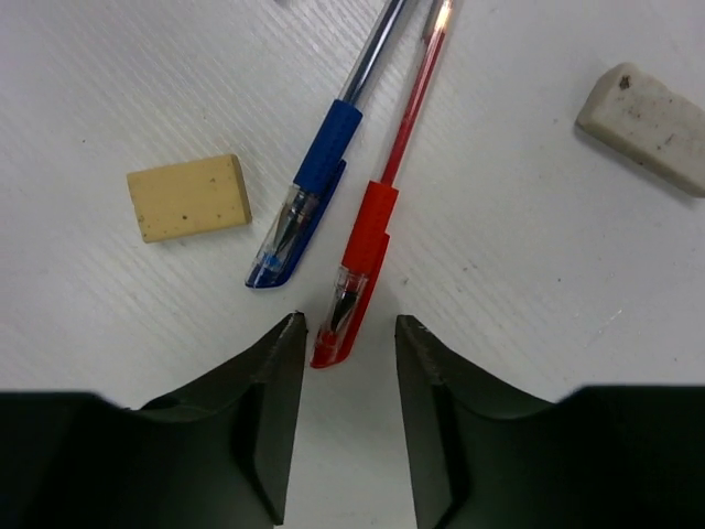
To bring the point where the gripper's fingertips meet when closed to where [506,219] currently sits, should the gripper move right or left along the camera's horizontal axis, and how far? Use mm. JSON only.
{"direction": "right", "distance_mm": 54}

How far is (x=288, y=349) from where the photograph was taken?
0.11 metres

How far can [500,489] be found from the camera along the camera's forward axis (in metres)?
0.05

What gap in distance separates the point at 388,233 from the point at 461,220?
25 mm

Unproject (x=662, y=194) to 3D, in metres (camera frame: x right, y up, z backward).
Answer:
(0.111, 0.024, -0.151)

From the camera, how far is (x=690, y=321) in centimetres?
16.1

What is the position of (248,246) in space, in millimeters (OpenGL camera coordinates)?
(-34, 5, -145)

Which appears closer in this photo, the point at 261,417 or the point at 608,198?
the point at 261,417

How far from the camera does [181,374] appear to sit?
15.2cm

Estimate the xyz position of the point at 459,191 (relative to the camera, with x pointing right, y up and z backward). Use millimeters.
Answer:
(38, 24, -146)

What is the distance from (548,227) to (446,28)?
0.07 m

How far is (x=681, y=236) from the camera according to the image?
0.15 m

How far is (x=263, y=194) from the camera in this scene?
0.467 ft

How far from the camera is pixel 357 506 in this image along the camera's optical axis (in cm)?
16.7

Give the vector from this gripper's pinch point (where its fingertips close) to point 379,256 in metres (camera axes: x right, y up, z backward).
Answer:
(0.010, 0.023, 0.002)

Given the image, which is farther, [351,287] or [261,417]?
[351,287]

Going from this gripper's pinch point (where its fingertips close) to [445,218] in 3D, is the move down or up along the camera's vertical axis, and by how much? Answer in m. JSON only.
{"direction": "up", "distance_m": 0.036}

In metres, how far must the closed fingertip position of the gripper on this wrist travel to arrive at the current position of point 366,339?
0.01

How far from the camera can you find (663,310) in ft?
0.52

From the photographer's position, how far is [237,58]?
0.440 ft

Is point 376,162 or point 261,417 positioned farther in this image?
point 376,162

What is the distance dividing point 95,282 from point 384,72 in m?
0.12

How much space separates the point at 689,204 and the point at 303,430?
16.1 centimetres

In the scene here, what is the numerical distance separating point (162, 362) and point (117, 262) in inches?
1.47

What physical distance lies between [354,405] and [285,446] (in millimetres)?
51
